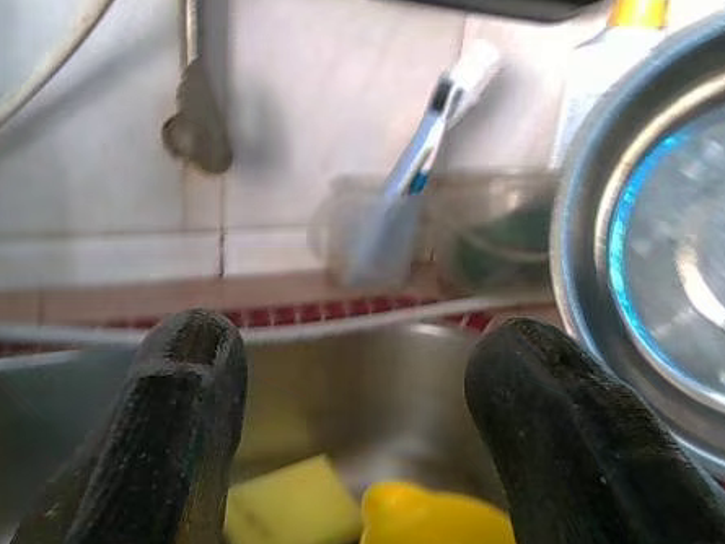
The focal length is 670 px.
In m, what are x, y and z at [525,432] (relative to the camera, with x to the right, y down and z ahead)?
(0.021, 0.021, 0.085)

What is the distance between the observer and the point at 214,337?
0.287ft

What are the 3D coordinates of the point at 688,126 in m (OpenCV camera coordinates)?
(0.100, -0.045, 0.212)

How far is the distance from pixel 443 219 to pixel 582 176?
26.4 cm

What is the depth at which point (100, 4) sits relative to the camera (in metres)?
0.35

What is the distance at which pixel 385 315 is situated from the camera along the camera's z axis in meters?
0.46

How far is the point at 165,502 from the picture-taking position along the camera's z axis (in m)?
0.06

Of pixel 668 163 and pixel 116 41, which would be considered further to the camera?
pixel 116 41

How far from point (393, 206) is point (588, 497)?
0.41m

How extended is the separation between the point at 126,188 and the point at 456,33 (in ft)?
0.90

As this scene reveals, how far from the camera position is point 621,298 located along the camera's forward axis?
207 millimetres

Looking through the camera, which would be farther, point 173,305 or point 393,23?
point 393,23

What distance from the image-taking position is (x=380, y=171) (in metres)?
0.53

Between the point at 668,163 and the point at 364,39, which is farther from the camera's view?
the point at 364,39

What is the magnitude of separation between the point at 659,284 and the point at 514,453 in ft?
0.46

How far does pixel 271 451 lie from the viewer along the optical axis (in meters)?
0.47

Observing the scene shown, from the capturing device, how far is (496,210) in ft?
1.50

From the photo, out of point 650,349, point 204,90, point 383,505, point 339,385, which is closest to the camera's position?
point 650,349

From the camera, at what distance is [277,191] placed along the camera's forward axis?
49.5 cm

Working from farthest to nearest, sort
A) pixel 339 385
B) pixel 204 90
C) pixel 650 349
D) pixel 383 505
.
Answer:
pixel 339 385, pixel 383 505, pixel 204 90, pixel 650 349

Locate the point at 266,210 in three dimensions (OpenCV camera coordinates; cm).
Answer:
(-7.4, -4.6, 49.6)

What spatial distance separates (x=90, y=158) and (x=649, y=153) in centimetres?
34.4

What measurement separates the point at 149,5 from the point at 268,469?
0.33 metres
